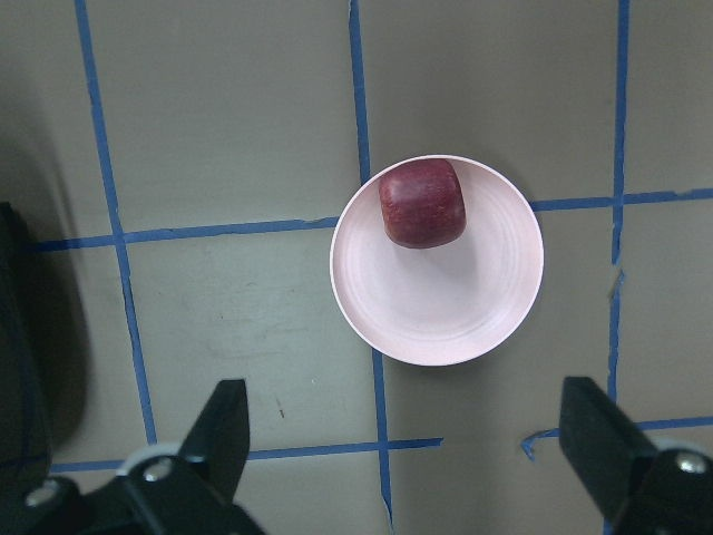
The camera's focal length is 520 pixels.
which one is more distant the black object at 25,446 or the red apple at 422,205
black object

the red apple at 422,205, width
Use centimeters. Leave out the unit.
6.4

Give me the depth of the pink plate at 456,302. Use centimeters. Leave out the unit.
50.5

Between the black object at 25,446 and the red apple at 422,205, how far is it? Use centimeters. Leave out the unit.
42.2

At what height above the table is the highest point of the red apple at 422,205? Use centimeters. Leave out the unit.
8.2

